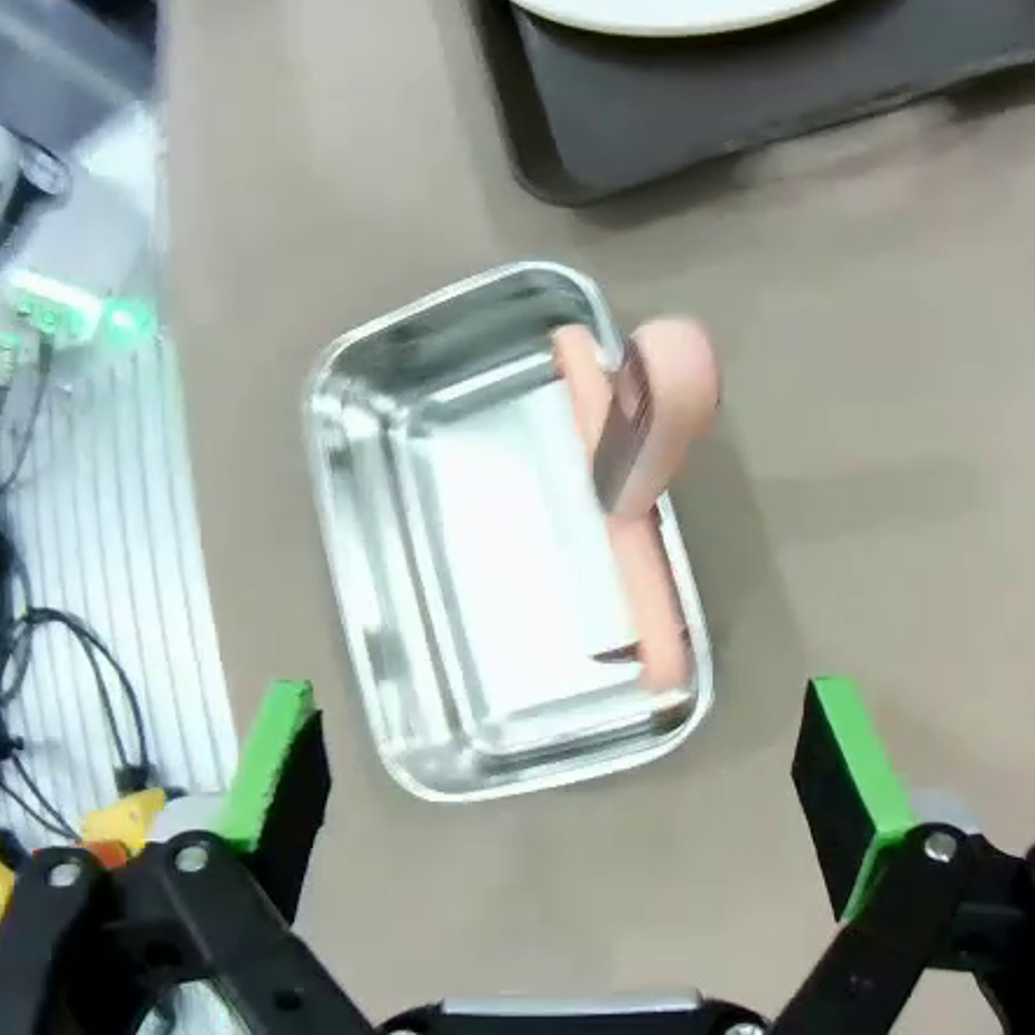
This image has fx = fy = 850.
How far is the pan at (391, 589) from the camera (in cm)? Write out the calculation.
True size ~ 18.7 cm
Edge pixels: (432, 292), (567, 783)
Size in pixels = sqrt((567 - 432)**2 + (783 - 292)**2) = 509 px
Depth = focal length * true size / size in pixels = 850 * 18.7 / 509 = 31.2 cm
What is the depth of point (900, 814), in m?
0.097
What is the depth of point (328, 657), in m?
0.373
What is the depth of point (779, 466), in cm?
32.4
